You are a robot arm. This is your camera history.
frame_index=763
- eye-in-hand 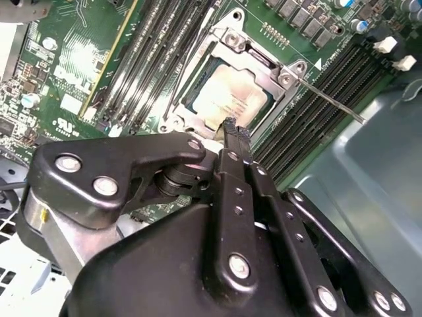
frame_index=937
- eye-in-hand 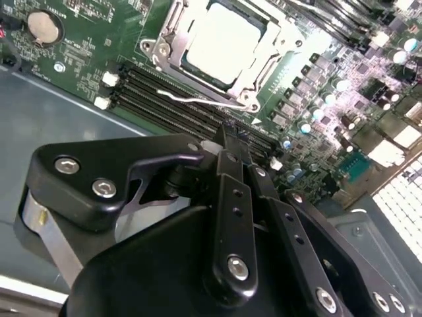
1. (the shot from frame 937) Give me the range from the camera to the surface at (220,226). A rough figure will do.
Somewhere near 73 millimeters.
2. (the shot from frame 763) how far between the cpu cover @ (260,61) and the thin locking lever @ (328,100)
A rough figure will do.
~61 millimeters
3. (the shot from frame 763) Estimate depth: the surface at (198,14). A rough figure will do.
The camera is 163 millimeters from the surface at (198,14).
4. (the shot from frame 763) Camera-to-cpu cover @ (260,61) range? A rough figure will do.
Close to 175 millimeters.
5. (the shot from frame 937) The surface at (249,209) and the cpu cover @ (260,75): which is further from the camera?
The cpu cover @ (260,75) is the more distant one.
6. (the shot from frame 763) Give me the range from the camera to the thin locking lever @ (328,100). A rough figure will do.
Depth: 193 millimeters.
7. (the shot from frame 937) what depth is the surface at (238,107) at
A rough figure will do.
Estimated at 209 millimeters.
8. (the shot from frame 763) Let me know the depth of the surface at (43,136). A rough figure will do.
I'd say 204 millimeters.
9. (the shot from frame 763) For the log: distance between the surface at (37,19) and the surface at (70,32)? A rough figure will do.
It's about 32 millimeters.
